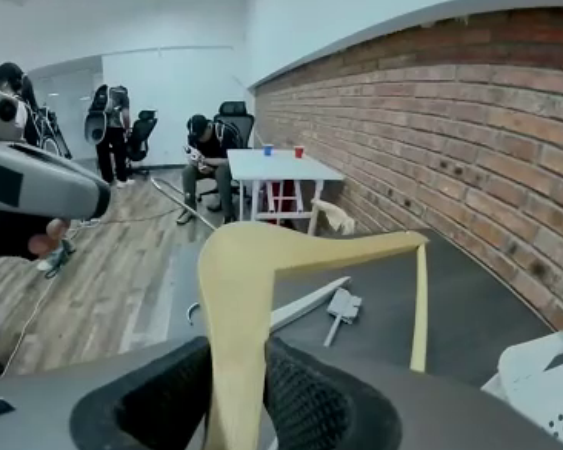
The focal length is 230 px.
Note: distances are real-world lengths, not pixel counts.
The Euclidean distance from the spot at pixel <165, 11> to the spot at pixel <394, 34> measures 3.903 m.
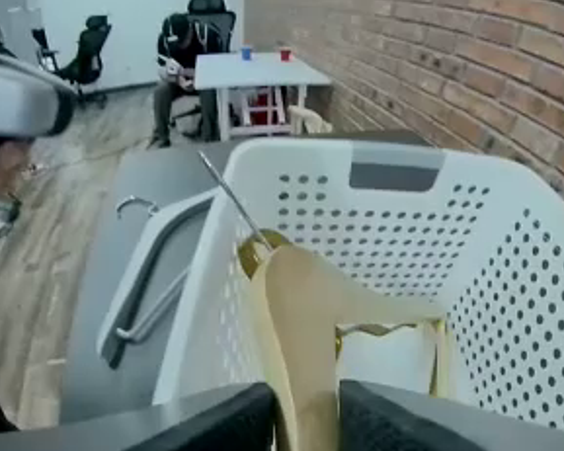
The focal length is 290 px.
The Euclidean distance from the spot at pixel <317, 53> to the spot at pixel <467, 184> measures 1.472 m.
